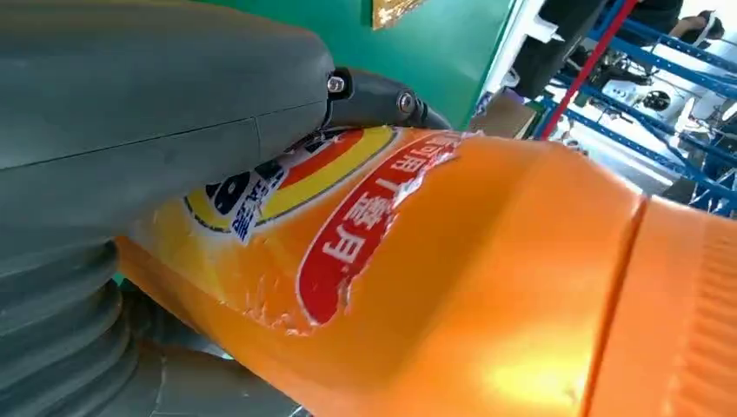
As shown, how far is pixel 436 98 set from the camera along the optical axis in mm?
663

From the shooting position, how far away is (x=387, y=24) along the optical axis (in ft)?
1.340

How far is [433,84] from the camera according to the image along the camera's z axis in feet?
2.014
